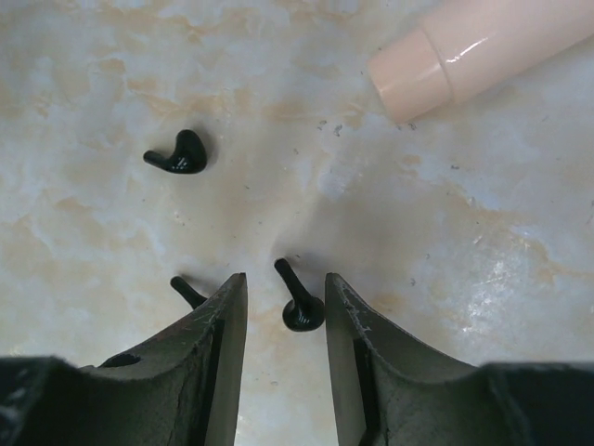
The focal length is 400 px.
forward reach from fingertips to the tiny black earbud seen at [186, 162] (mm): 46
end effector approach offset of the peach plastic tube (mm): 37
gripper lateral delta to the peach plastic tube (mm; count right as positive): 58
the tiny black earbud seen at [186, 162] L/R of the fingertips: left
